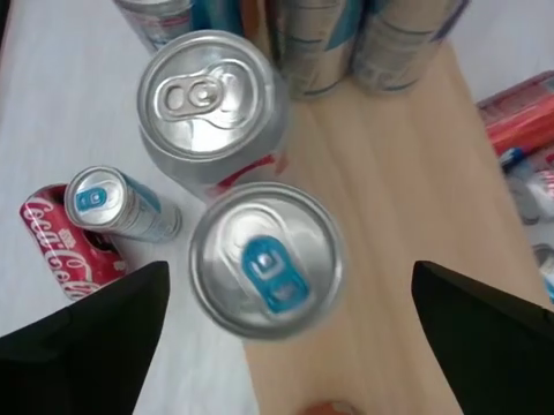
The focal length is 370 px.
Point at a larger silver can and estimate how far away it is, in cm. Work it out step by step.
Pixel: (266, 263)
Edge pixels: (267, 182), (267, 339)
Span in pixels = 339 - 182 = 157 px
True span: about 5.1 cm
Depth = focal length * true span / span in pixels = 370 * 5.1 / 157 = 12.0 cm
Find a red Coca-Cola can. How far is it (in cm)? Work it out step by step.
Pixel: (534, 114)
Edge pixels: (522, 83), (551, 144)
Span in pixels = sqrt((551 - 522)^2 + (144 - 83)^2) = 68 px
True span: about 6.3 cm
Depth = focal length * true span / span in pixels = 370 * 6.3 / 68 = 34.3 cm
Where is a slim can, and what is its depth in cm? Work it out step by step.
Pixel: (114, 206)
Edge pixels: (117, 234), (129, 178)
Span in pixels = sqrt((129 - 117)^2 + (234 - 178)^2) = 57 px
True span: about 4.7 cm
Depth = focal length * true span / span in pixels = 370 * 4.7 / 57 = 30.5 cm
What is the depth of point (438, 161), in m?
0.250
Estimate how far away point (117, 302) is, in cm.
7.7
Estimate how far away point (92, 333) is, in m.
0.067
